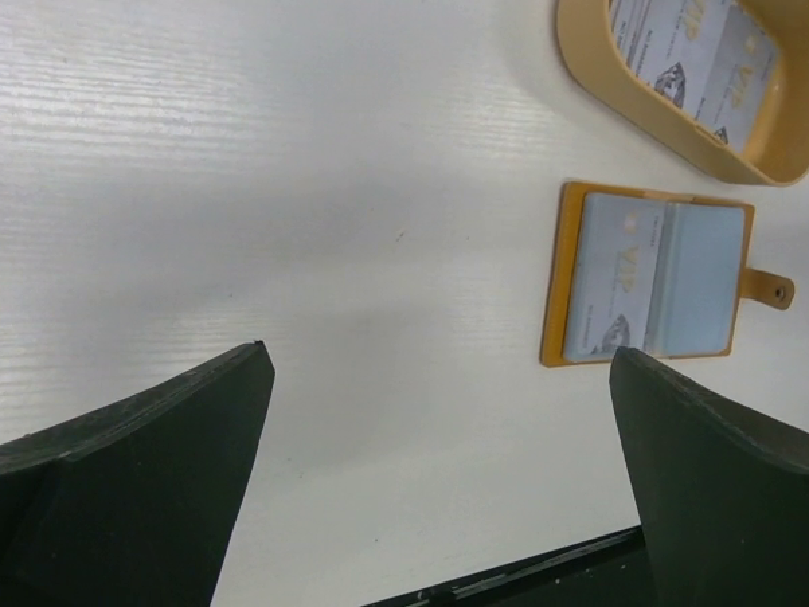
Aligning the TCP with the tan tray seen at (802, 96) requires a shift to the right.
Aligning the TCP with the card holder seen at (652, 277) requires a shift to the right.
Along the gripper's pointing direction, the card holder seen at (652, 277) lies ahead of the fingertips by fourteen centimetres.
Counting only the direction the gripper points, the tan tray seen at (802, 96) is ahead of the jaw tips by twenty-five centimetres.
